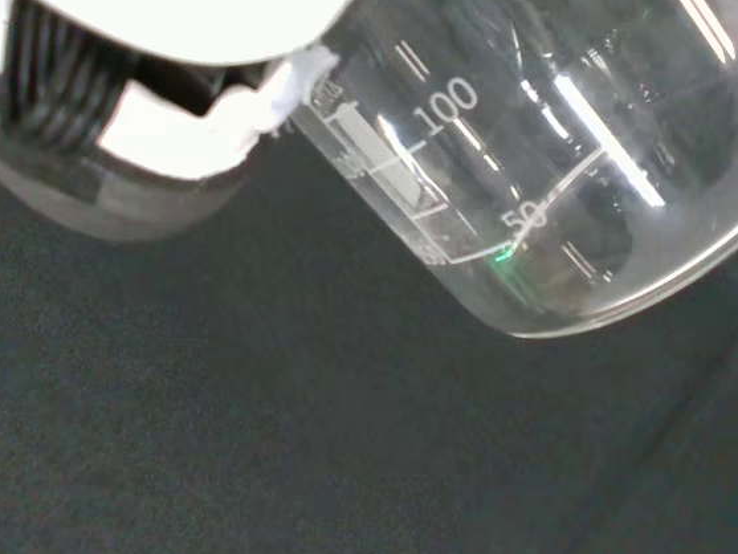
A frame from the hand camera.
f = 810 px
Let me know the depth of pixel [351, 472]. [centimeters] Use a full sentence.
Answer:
From the viewpoint of this photo, pixel [351, 472] is 27.5 centimeters away.
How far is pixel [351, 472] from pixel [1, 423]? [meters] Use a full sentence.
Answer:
Pixel [351, 472] and pixel [1, 423] are 0.110 meters apart.
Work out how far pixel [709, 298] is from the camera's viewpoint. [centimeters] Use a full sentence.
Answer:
In camera coordinates, pixel [709, 298] has a depth of 31.9 centimeters.
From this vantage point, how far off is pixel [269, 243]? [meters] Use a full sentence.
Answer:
From the viewpoint of this photo, pixel [269, 243] is 0.260 meters away.
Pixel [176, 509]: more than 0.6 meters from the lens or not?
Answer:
no
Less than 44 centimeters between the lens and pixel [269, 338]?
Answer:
yes
